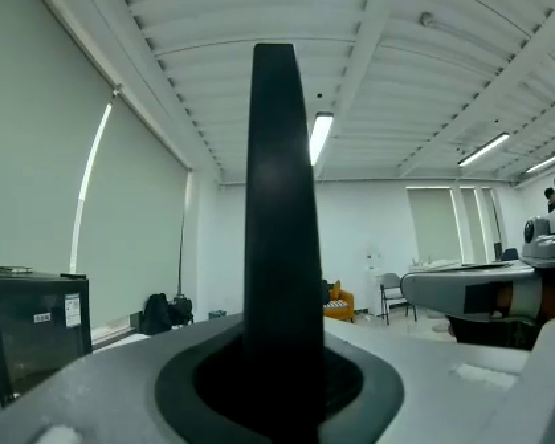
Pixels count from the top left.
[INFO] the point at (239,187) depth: 4.0 m
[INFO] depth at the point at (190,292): 2.6 m
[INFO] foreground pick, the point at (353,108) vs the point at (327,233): The point at (353,108)
